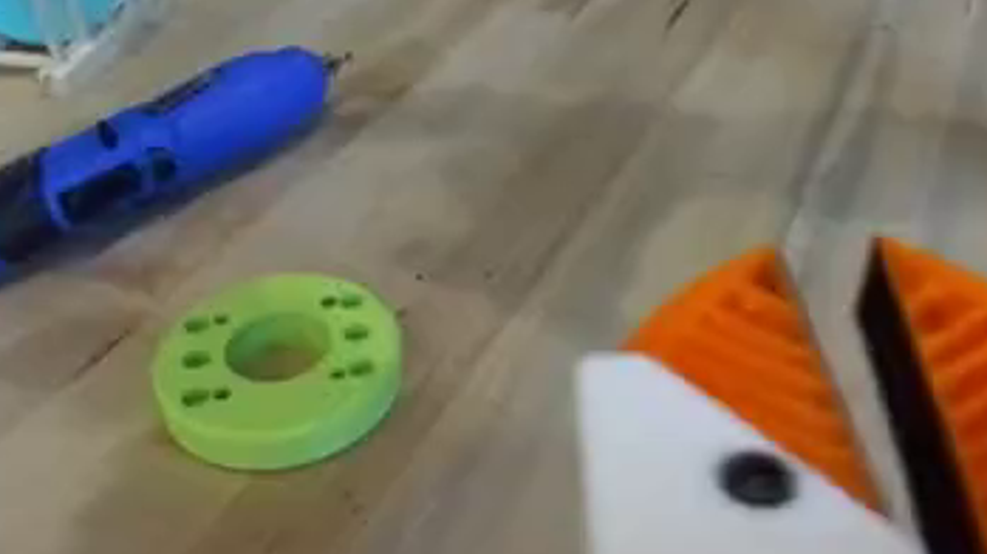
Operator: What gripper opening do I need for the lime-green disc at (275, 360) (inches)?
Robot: 3.5 inches
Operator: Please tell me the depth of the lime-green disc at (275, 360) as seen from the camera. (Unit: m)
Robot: 0.402 metres
